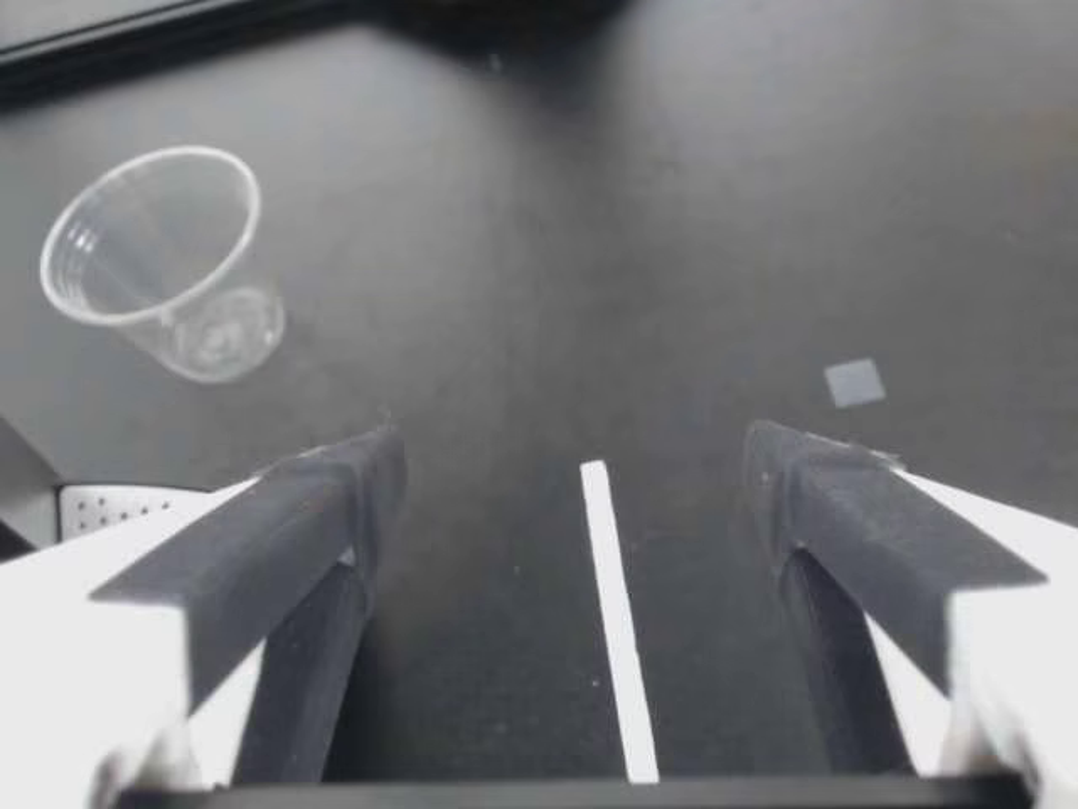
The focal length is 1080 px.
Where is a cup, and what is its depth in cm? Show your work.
Position in the image: (147, 251)
Edges: (135, 158), (177, 373)
Size in pixels = √((177 − 135)² + (373 − 158)²) = 219 px
Real size ≈ 9.1 cm
Distance = focal length × real size / size in pixels = 1080 × 9.1 / 219 = 44.9 cm
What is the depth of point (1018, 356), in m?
0.397
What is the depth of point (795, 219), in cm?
45.0
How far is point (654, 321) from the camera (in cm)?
43.7
